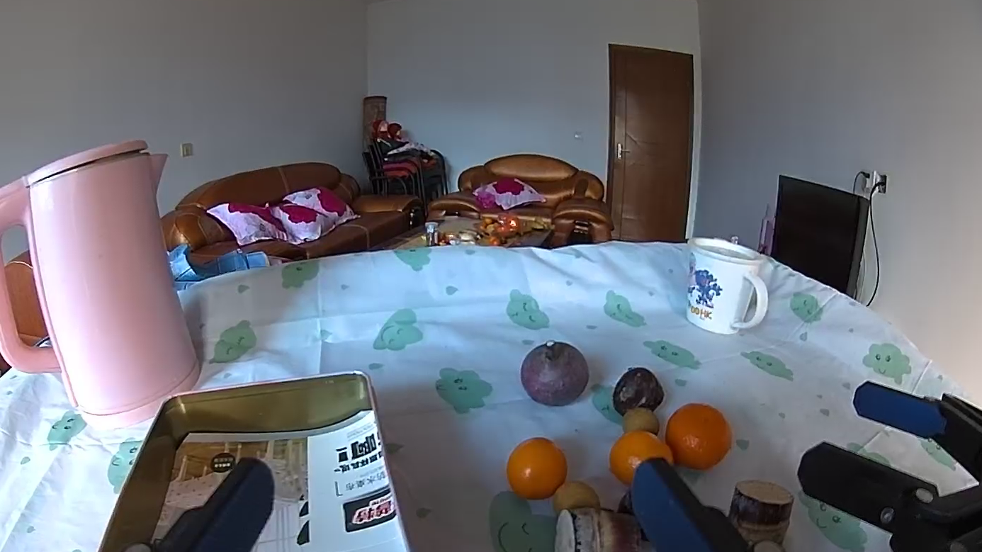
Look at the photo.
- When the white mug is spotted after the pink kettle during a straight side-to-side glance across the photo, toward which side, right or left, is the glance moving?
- Right
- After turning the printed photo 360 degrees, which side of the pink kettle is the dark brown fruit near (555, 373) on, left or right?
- Right
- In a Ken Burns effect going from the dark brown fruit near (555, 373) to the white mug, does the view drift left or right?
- Right
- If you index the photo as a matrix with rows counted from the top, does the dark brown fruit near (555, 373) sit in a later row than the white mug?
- Yes
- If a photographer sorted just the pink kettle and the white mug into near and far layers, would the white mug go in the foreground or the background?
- The background
